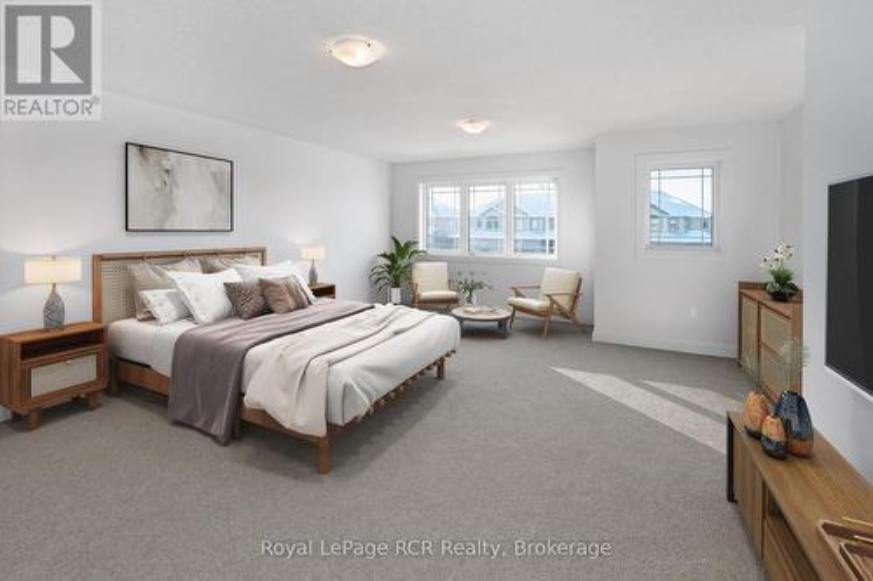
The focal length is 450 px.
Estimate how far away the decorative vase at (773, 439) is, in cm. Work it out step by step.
Opposite edges: (772, 414), (775, 458)
Actual size ≈ 17.9 cm
Size in pixels = √((775 − 772)² + (458 − 414)²) = 44 px
Depth = focal length × actual size ÷ size in pixels = 450 × 17.9 ÷ 44 = 183.1 cm
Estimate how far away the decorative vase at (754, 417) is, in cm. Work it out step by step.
Opposite edges: (759, 392), (750, 435)
Actual size ≈ 19.7 cm
Size in pixels = √((759 − 750)² + (435 − 392)²) = 44 px
Depth = focal length × actual size ÷ size in pixels = 450 × 19.7 ÷ 44 = 201.5 cm
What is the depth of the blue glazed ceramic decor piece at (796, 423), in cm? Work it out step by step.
Opposite edges: (785, 390), (806, 456)
Actual size ≈ 28.2 cm
Size in pixels = √((806 − 785)² + (456 − 390)²) = 69 px
Depth = focal length × actual size ÷ size in pixels = 450 × 28.2 ÷ 69 = 183.9 cm
